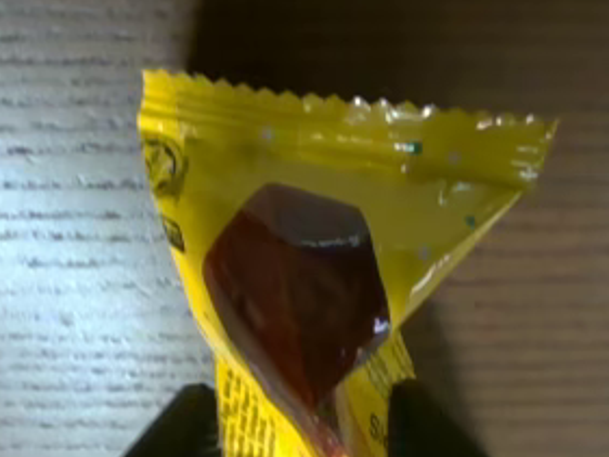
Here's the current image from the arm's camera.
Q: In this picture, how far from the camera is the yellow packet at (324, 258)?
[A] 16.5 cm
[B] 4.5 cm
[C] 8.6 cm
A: [C] 8.6 cm
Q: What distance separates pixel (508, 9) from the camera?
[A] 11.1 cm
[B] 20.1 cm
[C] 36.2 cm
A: [A] 11.1 cm
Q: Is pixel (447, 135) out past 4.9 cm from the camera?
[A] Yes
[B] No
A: [A] Yes
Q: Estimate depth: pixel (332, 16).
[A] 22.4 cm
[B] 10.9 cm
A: [B] 10.9 cm
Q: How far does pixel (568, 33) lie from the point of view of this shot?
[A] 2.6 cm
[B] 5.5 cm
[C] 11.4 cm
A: [C] 11.4 cm
